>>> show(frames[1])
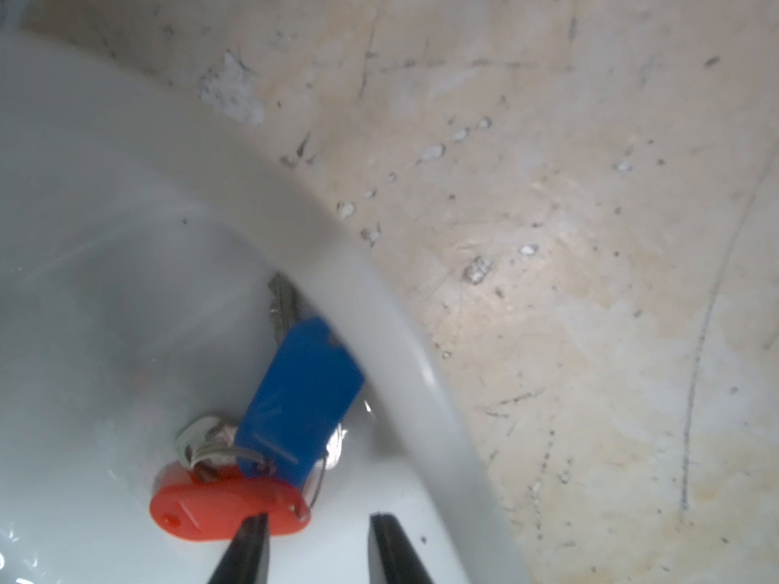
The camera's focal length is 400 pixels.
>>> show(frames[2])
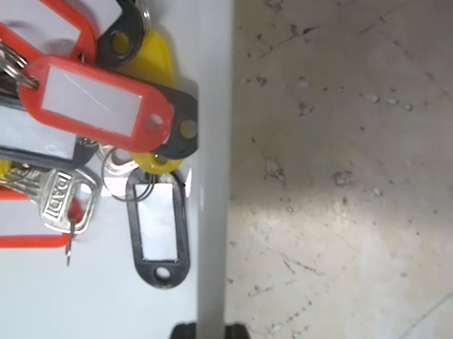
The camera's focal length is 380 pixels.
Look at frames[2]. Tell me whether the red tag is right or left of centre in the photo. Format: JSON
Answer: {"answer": "left"}
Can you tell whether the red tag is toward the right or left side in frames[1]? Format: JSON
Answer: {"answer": "left"}
